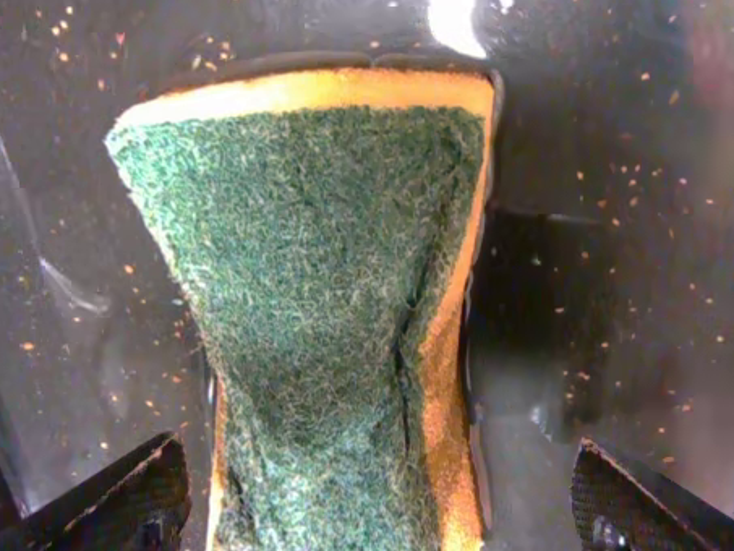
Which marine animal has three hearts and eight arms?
The octopus.

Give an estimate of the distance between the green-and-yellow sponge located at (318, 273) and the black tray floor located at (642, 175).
around 6.0cm

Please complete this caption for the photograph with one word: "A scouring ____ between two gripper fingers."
Sponge

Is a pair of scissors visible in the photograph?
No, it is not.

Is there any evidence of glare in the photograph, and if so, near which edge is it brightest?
Yes, near the top edge.

